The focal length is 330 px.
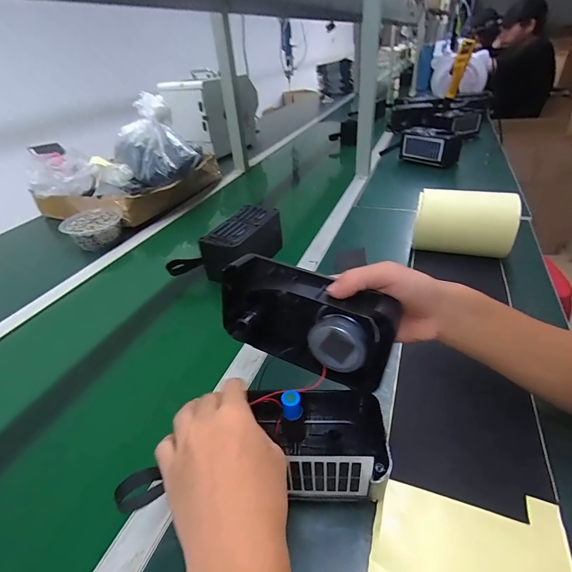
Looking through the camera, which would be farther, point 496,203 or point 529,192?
point 529,192

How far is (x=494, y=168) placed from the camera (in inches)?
41.34

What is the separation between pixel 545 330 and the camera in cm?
32.9

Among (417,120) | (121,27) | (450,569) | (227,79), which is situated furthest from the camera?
(417,120)

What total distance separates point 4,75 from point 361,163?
145.5 centimetres

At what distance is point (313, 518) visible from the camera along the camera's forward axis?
311 mm

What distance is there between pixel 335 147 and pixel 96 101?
106.6cm

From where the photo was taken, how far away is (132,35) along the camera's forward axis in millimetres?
1195

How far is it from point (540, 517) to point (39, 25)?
5.979ft

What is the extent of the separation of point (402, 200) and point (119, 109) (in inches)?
52.51

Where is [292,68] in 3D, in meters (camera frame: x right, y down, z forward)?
(0.036, -1.291, 1.975)

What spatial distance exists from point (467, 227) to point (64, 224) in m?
0.868

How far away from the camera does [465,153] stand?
3.476 feet

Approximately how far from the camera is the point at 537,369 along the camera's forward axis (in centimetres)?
32.1

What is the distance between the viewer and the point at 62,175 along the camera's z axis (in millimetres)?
878

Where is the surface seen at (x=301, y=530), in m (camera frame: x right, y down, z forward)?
(0.014, 0.224, 0.305)

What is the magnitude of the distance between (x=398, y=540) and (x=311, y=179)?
2024mm

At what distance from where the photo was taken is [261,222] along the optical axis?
0.661 meters

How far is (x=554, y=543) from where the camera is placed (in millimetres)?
282

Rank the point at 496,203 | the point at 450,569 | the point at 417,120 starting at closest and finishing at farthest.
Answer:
the point at 450,569 → the point at 496,203 → the point at 417,120

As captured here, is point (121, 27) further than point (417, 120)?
No

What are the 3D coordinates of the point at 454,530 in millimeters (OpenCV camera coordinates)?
(150, 217, 296)

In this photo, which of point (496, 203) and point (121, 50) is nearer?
point (496, 203)
